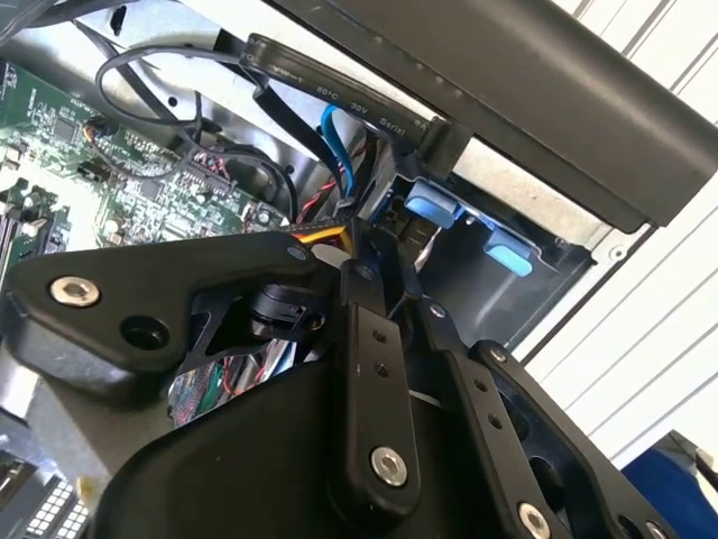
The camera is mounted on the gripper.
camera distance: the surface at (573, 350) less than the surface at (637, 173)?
No
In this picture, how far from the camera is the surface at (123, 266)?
8 cm
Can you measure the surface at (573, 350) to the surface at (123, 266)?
36 cm
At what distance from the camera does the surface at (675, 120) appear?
12 cm
